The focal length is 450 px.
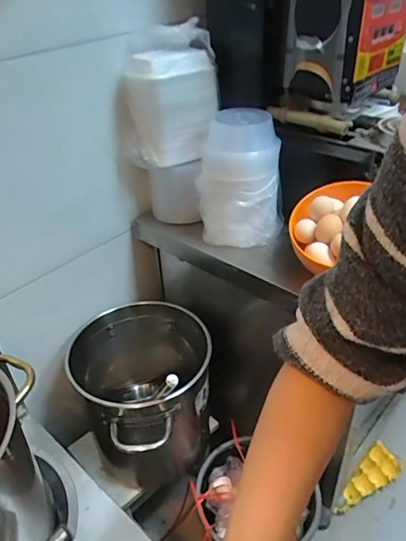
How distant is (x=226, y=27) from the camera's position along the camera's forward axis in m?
0.94

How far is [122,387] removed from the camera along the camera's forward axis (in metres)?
1.21

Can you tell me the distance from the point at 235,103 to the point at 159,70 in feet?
0.60

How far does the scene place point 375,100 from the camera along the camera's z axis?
95.1cm

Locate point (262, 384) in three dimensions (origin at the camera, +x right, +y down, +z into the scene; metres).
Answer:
(0.176, 0.338, 1.329)

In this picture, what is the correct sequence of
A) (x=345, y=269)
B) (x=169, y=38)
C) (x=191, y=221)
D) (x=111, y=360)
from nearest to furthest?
(x=345, y=269), (x=169, y=38), (x=191, y=221), (x=111, y=360)

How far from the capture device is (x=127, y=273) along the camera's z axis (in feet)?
3.85

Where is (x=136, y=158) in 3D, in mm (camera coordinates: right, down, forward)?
(-142, -237, 958)

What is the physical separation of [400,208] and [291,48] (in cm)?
70.2

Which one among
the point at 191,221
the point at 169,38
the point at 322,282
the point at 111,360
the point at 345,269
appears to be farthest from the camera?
the point at 111,360

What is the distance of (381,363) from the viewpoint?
337 mm

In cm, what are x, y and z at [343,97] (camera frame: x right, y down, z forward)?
(26.0, -31.9, 83.8)

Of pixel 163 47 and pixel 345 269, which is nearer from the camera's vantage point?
pixel 345 269

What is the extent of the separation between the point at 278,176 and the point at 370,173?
17.5cm

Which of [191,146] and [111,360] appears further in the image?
[111,360]

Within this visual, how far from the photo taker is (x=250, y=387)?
1302 millimetres

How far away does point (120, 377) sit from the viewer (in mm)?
1193

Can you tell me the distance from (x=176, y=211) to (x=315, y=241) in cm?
34.6

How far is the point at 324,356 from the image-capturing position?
0.35 metres

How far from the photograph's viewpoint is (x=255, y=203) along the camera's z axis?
0.88m

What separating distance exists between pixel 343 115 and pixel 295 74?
12.5cm

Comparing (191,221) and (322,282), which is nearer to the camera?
(322,282)
